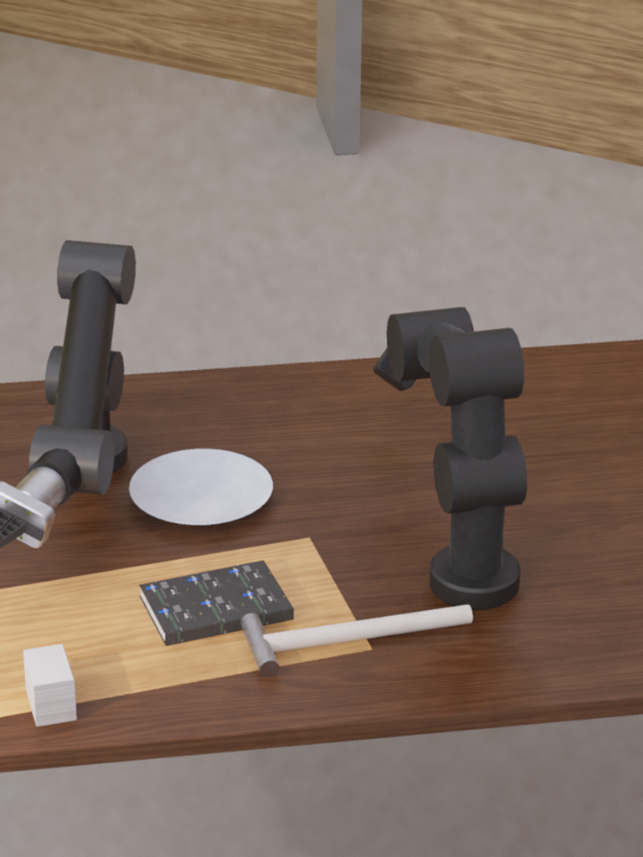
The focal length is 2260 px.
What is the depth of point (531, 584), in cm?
314.4
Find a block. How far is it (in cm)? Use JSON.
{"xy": [49, 685], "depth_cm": 283.3}
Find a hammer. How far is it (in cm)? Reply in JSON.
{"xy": [342, 633], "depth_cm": 300.6}
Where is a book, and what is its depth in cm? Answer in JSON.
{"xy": [214, 602], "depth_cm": 306.7}
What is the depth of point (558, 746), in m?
3.945
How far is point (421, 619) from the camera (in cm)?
303.1
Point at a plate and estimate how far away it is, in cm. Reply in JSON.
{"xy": [201, 486], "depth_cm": 335.2}
